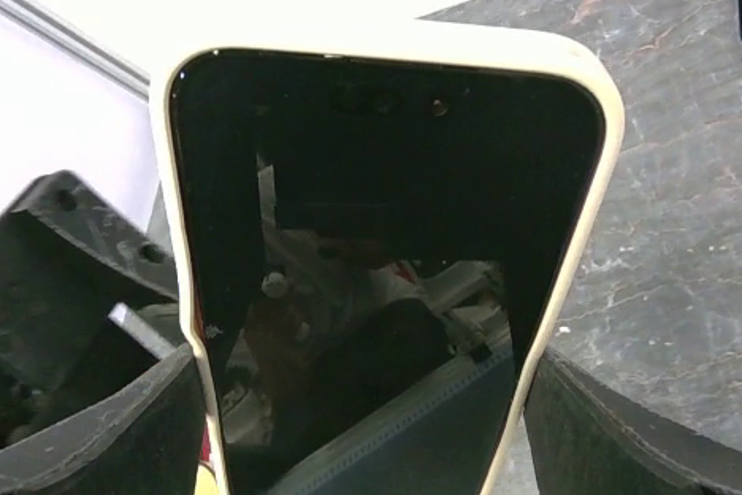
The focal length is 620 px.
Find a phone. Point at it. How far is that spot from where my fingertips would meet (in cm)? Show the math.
Where the fingertips would meet: pixel (369, 357), depth ≈ 14.9 cm
Phone: pixel (382, 191), depth ≈ 12.0 cm
Forward = object depth - fingertip depth = 12.0 - 14.9 = -2.9 cm
Right of the fingertips ≈ 0.3 cm
Down from the fingertips ≈ -3.6 cm
Distance = √(forward² + right² + down²) = √((-2.9)² + 0.3² + (-3.6)²) = 4.6 cm
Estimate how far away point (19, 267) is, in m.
0.204
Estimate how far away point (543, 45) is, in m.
0.103
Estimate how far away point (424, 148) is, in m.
0.114
